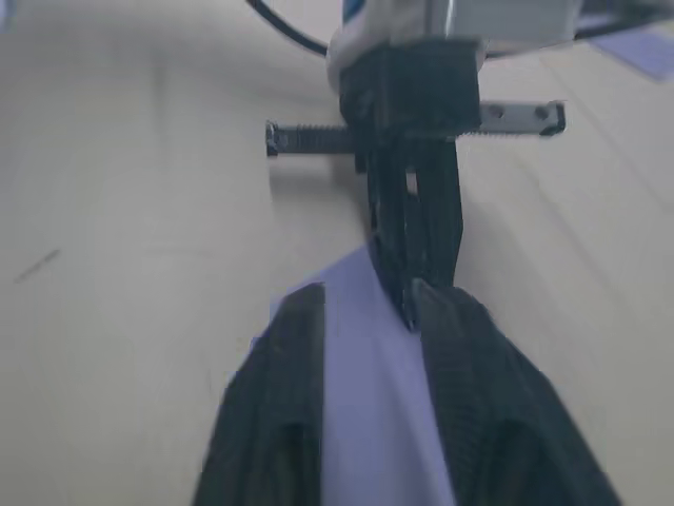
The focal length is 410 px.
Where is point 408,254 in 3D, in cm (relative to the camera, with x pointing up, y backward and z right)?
(-0.2, -15.4, 2.6)

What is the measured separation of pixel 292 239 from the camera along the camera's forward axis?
17.5cm

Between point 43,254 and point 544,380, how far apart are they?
160 mm

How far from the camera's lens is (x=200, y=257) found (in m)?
0.161

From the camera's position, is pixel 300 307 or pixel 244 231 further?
pixel 244 231

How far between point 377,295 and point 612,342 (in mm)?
116

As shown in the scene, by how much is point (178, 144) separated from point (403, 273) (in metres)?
0.118

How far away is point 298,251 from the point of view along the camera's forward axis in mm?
172

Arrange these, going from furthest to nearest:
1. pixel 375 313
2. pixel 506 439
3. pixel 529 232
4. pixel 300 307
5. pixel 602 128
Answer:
pixel 602 128 > pixel 529 232 > pixel 375 313 > pixel 300 307 > pixel 506 439

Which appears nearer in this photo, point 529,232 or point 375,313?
point 375,313

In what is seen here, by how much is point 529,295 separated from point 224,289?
0.135m

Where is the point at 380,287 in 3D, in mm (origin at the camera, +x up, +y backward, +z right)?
(-15, -166, 17)

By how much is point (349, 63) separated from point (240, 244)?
8.1 centimetres

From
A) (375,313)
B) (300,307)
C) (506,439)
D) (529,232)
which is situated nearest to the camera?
(506,439)

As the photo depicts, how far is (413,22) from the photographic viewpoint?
0.111 meters

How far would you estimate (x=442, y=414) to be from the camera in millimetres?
73

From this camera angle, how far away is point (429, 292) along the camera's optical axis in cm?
8.8

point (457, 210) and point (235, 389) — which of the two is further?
point (457, 210)

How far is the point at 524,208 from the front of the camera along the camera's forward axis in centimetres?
22.2

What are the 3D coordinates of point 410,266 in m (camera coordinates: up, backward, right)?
(-0.006, -0.154, 0.027)

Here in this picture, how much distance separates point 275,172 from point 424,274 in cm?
8.5

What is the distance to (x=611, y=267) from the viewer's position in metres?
0.216

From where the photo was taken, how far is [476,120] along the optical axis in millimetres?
136
